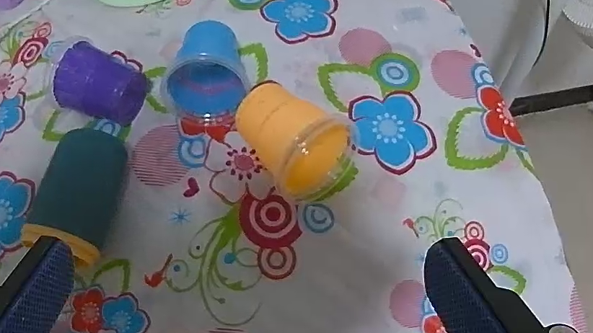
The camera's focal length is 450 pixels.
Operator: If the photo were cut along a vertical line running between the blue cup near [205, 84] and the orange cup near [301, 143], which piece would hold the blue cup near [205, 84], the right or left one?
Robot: left
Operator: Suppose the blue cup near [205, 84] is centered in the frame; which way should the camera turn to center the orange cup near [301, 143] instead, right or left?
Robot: right
